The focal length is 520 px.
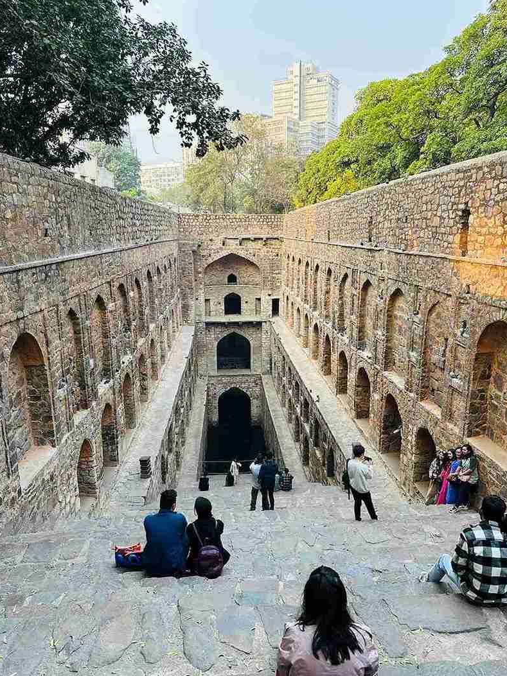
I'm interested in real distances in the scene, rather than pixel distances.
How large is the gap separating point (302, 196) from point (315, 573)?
104 ft

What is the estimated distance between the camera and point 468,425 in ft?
25.4

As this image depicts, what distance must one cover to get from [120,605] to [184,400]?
49.9ft

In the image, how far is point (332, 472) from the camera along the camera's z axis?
44.1 feet

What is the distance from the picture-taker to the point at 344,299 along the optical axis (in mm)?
14597

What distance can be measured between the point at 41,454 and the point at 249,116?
109 ft

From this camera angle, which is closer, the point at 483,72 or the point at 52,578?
the point at 52,578

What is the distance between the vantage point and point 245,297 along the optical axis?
90.7ft

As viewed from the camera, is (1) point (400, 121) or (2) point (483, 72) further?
(1) point (400, 121)

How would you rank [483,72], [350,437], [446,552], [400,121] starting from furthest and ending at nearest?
1. [400,121]
2. [483,72]
3. [350,437]
4. [446,552]

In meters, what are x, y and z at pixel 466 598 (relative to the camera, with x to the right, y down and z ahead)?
(1.81, 2.20, 4.42)

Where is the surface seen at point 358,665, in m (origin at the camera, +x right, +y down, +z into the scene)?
(0.57, 1.78, 2.84)

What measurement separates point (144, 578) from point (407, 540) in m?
3.11

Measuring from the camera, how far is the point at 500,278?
6.79 meters

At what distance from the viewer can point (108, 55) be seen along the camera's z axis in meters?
9.52

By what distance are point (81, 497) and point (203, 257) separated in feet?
62.1

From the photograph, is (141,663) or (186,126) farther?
(186,126)

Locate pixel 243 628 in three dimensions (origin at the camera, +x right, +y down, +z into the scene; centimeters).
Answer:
(-8, 231, 414)

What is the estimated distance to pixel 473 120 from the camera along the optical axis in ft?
54.1

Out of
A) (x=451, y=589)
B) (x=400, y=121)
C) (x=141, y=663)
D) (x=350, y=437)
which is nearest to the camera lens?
(x=141, y=663)

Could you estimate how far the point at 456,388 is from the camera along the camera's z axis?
8.09 m

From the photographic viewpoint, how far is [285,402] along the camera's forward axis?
72.8 ft

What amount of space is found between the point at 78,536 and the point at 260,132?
34.1 meters
